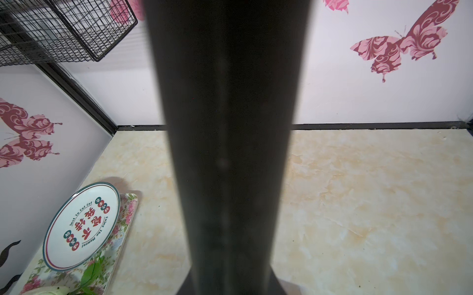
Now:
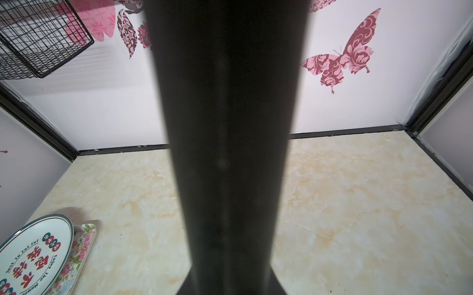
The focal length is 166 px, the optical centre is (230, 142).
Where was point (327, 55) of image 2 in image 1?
[386, 37]
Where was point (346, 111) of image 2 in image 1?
[395, 103]
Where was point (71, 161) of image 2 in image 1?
[111, 135]
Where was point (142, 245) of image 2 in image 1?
[177, 218]
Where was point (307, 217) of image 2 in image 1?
[339, 212]
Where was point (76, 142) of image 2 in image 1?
[115, 118]
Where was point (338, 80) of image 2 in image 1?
[393, 66]
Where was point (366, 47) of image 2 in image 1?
[438, 28]
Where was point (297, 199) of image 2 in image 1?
[329, 192]
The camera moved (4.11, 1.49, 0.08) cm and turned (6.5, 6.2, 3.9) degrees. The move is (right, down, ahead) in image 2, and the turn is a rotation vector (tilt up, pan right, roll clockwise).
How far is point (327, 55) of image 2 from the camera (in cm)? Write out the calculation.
Match in image 1: (386, 37)
Lens distortion: small, but non-square pixels can throw off triangulation
Estimated depth ≈ 42.6 cm
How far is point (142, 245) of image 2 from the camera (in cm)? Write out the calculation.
Match in image 1: (177, 218)
Lens distortion: small, but non-square pixels can throw off triangulation
Estimated depth ≈ 39.0 cm
